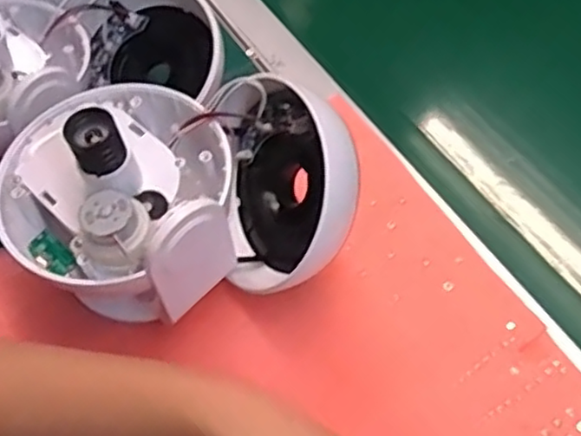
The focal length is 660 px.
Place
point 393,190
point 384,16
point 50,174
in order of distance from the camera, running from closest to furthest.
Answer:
1. point 50,174
2. point 393,190
3. point 384,16

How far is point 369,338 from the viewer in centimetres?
37.6

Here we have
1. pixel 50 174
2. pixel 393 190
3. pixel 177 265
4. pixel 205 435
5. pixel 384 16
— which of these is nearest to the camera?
pixel 205 435

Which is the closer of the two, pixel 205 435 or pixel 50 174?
pixel 205 435

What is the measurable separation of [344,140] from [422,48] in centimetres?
118.9

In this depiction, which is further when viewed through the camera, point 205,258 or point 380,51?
point 380,51

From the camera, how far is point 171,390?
218 mm

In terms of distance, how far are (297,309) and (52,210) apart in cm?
14.4

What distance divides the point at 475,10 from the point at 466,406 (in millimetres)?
1216

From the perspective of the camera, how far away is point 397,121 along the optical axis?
5.094 feet

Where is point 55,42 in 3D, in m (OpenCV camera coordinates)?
(-0.153, -0.114, 0.423)

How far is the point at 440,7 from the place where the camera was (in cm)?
139.9

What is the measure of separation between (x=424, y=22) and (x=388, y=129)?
0.26 metres

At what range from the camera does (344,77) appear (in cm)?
146.0

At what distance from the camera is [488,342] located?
14.90 inches

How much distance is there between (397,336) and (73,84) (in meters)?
0.23

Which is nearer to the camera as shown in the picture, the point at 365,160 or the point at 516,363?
the point at 516,363

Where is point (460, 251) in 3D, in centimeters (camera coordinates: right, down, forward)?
(10.6, 2.1, 41.2)

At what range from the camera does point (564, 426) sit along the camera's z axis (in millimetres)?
353

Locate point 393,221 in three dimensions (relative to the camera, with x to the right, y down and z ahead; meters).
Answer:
(0.066, 0.002, 0.421)

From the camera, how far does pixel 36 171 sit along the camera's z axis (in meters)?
0.35

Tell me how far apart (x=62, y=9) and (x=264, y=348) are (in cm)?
24.9

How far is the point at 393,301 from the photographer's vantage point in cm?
39.1
